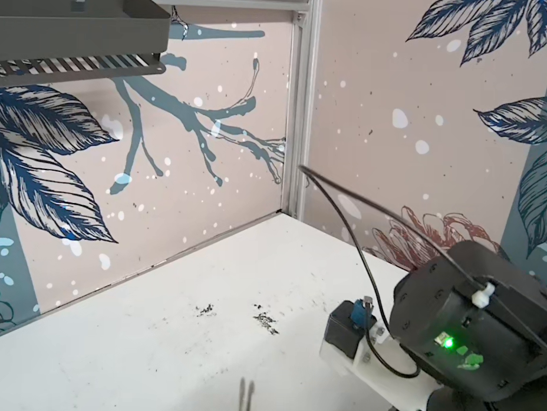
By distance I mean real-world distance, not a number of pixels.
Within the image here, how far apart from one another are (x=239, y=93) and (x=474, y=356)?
0.63 metres

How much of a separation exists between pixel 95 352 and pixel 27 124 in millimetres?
297

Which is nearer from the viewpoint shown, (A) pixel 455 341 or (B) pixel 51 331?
(A) pixel 455 341

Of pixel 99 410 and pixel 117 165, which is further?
pixel 117 165

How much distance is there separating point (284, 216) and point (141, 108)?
400mm

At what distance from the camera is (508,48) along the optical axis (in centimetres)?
59.6

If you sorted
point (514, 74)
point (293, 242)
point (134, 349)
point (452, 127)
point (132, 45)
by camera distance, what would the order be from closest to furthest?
point (132, 45) → point (134, 349) → point (514, 74) → point (452, 127) → point (293, 242)

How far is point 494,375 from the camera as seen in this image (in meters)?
0.23

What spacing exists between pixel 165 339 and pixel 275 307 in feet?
0.56

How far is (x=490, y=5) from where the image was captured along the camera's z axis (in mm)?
596

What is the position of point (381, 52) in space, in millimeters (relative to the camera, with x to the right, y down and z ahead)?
(184, -250, 724)

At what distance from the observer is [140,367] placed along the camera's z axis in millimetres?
483

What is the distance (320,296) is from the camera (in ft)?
2.11

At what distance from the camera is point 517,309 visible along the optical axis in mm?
224

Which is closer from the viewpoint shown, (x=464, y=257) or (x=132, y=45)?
(x=464, y=257)

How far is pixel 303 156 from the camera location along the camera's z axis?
0.90m

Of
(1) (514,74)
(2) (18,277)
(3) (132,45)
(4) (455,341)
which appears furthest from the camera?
(1) (514,74)

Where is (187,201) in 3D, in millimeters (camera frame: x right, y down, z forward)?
(-168, -8, 745)

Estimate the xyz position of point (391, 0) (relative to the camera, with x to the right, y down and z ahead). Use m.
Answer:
(0.191, -0.318, 0.688)

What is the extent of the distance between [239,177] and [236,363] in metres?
0.40

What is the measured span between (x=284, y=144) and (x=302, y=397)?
54.6 centimetres

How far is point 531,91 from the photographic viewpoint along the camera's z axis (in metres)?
0.59

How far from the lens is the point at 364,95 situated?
768mm
